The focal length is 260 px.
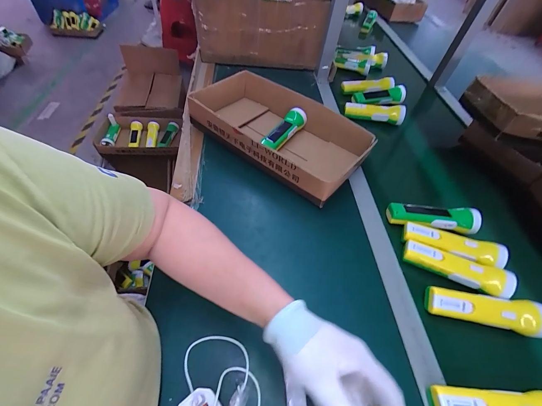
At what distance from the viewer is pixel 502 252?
0.465 meters

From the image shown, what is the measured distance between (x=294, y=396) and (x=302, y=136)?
568 mm

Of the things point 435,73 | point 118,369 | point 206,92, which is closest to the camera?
point 118,369

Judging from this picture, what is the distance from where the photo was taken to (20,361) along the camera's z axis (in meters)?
0.161

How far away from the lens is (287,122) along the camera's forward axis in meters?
0.658

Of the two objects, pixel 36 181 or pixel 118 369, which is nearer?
pixel 36 181

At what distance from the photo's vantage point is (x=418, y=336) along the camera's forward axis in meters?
0.403

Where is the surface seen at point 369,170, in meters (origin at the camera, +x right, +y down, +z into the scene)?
(0.309, -0.103, 0.816)

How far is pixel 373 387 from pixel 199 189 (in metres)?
0.453

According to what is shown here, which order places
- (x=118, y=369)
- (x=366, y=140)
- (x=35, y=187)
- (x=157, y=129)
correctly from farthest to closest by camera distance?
(x=157, y=129) → (x=366, y=140) → (x=118, y=369) → (x=35, y=187)

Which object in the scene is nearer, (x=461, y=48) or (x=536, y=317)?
(x=536, y=317)

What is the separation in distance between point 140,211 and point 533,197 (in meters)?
0.797

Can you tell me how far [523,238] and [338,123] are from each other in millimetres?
497

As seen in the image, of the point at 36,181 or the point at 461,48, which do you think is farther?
the point at 461,48

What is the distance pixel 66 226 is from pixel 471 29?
1220 millimetres

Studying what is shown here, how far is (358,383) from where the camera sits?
23.0cm

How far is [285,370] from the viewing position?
0.356 metres

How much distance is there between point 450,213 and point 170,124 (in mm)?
1191

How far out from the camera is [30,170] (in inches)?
7.27

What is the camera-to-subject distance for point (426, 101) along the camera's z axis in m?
1.082

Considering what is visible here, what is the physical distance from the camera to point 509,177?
61.9 cm

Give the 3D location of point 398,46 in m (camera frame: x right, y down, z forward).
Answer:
(0.727, -0.897, 1.479)

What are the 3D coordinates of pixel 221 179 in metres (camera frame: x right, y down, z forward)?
(-0.109, -0.052, 0.576)
